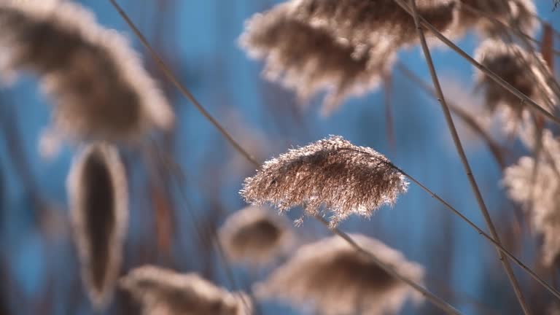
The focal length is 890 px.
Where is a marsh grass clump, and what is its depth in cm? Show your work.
Pixel: (327, 179)
Edge pixels: (245, 181), (404, 178)
Apparent size = sqrt((404 - 245)**2 + (181 - 178)**2) = 159 px
True size ~ 18.0 cm
Distance = focal length * true size / apparent size = 890 * 18.0 / 159 = 100.8 cm
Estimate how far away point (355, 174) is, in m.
1.011
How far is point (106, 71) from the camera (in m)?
1.491
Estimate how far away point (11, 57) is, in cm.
143.4
